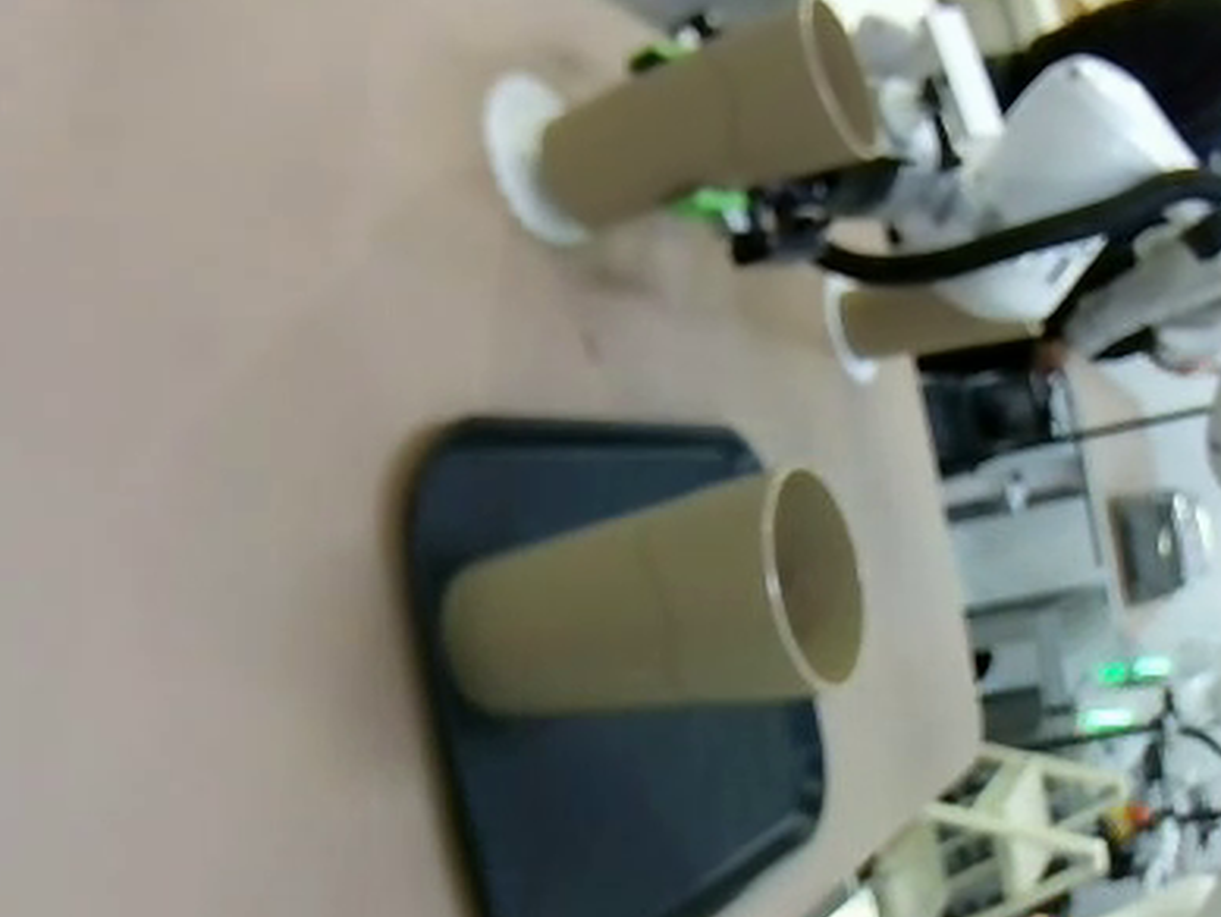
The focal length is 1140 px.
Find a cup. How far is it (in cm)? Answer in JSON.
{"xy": [714, 598], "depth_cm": 38.9}
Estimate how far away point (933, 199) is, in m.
0.642
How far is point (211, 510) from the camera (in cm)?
36.0
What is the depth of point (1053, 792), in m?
2.257
